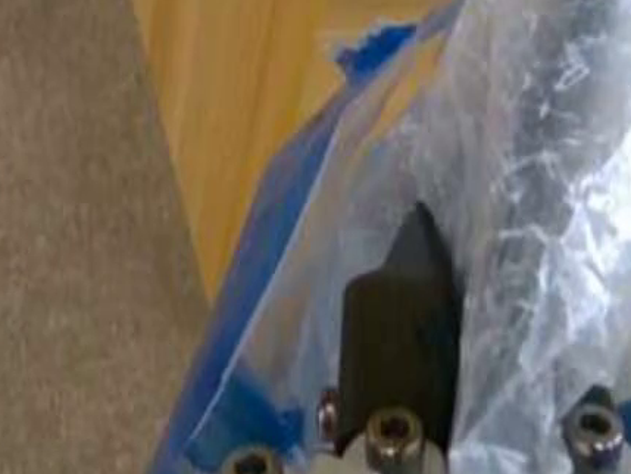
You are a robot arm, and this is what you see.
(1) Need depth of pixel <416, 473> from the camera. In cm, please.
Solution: 9.9 cm
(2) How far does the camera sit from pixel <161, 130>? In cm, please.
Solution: 54.5 cm
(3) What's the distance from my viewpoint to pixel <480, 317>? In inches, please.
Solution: 4.0 in
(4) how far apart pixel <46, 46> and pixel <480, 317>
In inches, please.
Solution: 20.6 in
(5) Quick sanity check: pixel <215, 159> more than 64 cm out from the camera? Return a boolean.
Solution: false
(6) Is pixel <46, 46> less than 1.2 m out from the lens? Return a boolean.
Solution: true
